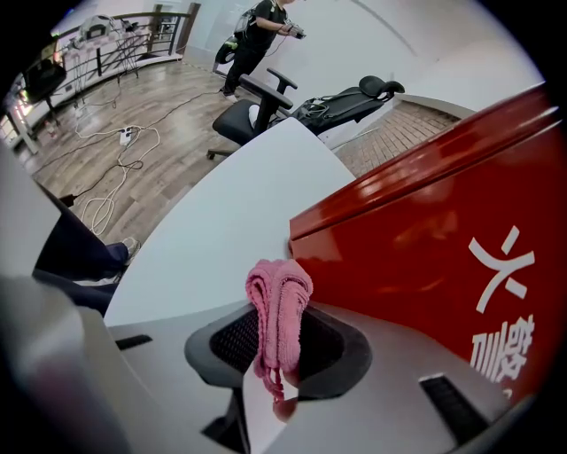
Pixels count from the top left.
How far apart are point (190, 167) and point (252, 161) in real space, point to point (centimeters)? Digits only.
102.7
Could you estimate how far point (376, 148) is from the camera (centimeters)? Digits only.
97.9
Which one is more distant from the lens: point (372, 260) or point (252, 161)?
point (252, 161)
Give me the range from the camera to point (190, 167). Measure in centimeters. Digits only.
85.7
Tell me the distance between the camera and point (297, 343). Measure in centimeters. Digits only.
6.8
between point (361, 135) and point (174, 157) which is further from camera
point (361, 135)
